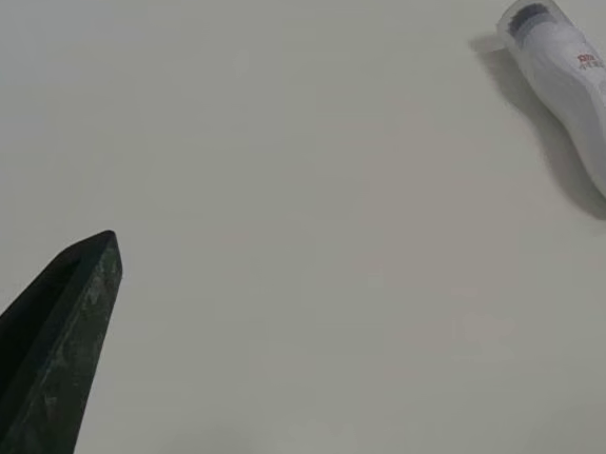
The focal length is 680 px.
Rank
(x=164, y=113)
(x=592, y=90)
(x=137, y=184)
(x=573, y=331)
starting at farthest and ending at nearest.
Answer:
(x=164, y=113)
(x=137, y=184)
(x=592, y=90)
(x=573, y=331)

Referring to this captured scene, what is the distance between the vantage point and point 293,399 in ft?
1.02

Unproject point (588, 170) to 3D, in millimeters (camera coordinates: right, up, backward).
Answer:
(154, 30, -366)

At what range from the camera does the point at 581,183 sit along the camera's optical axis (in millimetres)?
378

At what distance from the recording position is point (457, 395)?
30.8 cm

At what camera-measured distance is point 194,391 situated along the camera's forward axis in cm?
31.7

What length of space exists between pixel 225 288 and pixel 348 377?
81mm

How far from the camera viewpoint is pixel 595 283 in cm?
33.8

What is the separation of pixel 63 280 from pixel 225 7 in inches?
16.59

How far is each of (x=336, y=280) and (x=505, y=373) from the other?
0.311ft

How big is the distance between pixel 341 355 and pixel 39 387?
24.8 cm

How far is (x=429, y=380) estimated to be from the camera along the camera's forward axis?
314mm

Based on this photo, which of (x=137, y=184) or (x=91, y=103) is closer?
(x=137, y=184)

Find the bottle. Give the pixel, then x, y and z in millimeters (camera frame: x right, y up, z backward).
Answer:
[595,104], at (157, 65, -364)

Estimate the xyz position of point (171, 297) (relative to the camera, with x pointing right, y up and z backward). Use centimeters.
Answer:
(-6.8, -3.7, -35.0)

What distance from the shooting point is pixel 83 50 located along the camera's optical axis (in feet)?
1.56

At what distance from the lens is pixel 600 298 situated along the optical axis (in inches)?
13.12

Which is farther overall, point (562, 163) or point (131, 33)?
point (131, 33)
